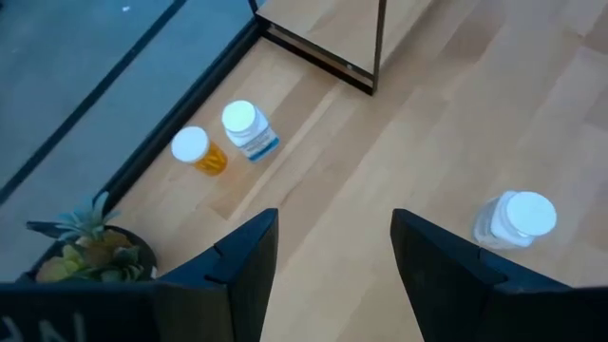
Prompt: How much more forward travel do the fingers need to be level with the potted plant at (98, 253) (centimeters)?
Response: 16.1

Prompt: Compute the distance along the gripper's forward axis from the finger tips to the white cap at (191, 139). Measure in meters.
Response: 0.256

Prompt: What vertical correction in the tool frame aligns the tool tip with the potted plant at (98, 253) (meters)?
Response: down by 0.122

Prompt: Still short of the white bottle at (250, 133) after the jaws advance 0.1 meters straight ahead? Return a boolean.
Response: true

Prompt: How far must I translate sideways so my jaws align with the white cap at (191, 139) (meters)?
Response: left by 0.147

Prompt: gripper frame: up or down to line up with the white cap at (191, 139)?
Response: down

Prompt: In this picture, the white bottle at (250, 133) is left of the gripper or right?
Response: left

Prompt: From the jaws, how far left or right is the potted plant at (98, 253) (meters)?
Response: left by 0.219

